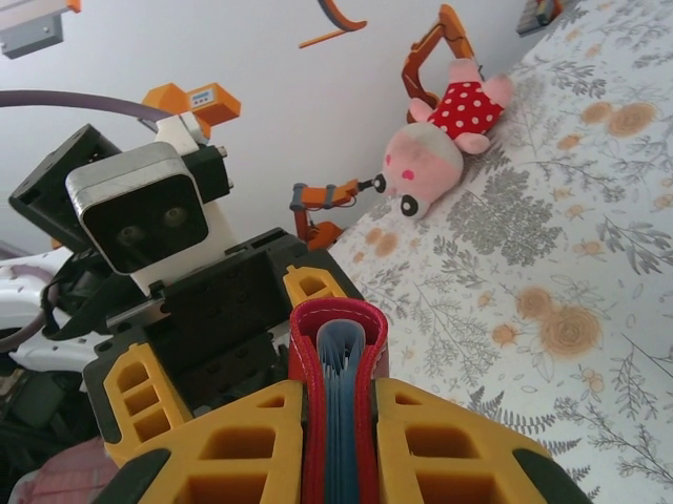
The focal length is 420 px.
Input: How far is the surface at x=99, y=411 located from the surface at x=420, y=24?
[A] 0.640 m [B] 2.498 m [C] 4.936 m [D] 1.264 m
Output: [A] 0.640 m
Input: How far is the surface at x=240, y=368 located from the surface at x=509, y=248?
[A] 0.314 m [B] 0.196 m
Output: [A] 0.314 m
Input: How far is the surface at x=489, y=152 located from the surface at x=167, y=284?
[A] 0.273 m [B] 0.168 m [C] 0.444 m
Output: [C] 0.444 m
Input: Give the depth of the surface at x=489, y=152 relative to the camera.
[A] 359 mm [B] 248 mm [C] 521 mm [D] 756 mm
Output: [C] 521 mm
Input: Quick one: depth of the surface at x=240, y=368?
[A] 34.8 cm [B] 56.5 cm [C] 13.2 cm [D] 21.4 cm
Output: [D] 21.4 cm
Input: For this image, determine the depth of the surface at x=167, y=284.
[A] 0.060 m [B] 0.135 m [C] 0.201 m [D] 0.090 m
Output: [C] 0.201 m
